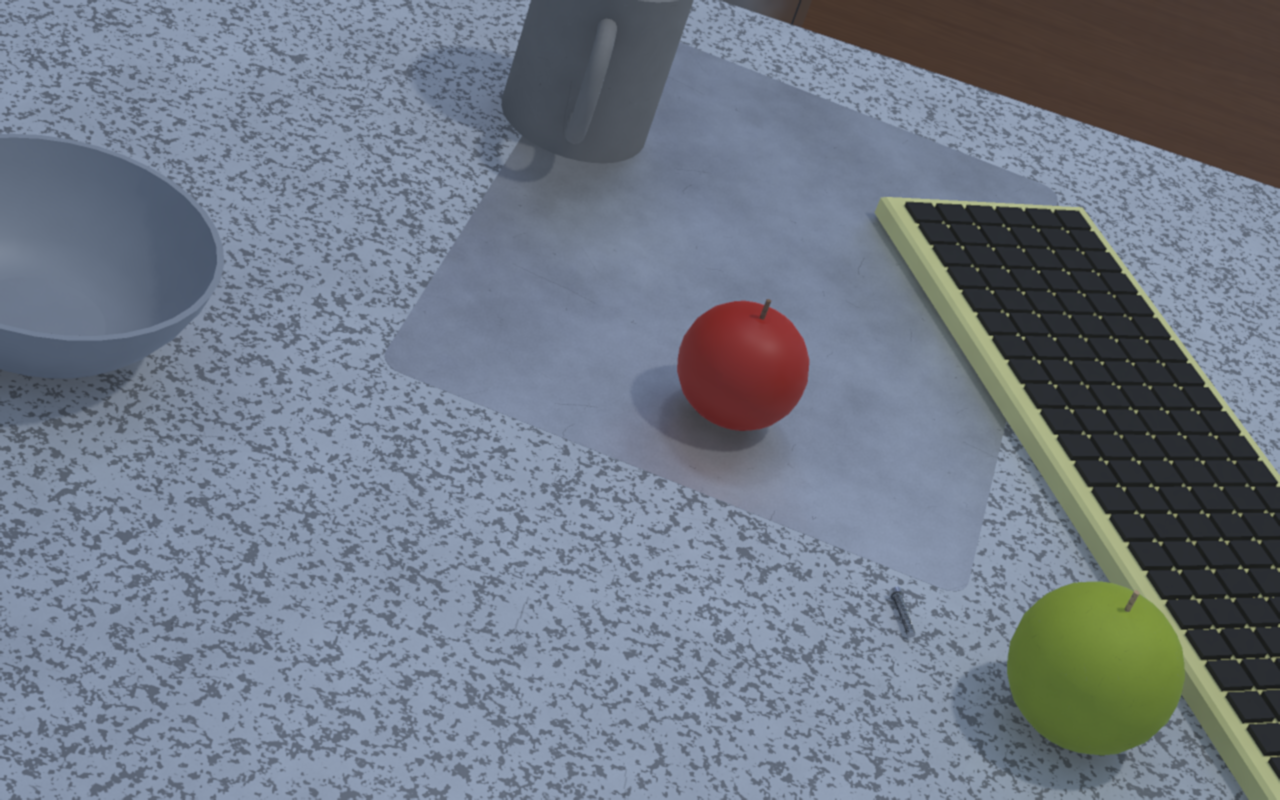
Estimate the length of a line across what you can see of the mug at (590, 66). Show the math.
Actual size ≈ 7.8 cm
Endpoints: (517, 45), (662, 88)
Size in the image = √((662 - 517)² + (88 - 45)²) = 151 px
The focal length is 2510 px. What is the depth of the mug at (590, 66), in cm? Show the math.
Depth = focal length × actual size / size in the image = 2510 × 7.8 / 151 = 129.7 cm
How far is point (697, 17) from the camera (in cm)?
147.5
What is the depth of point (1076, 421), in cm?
122.3
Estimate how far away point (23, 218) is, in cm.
110.7
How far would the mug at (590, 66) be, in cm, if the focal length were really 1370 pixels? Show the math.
Depth = focal length × actual size / size in the image = 1370 × 7.8 / 151 = 70.8 cm
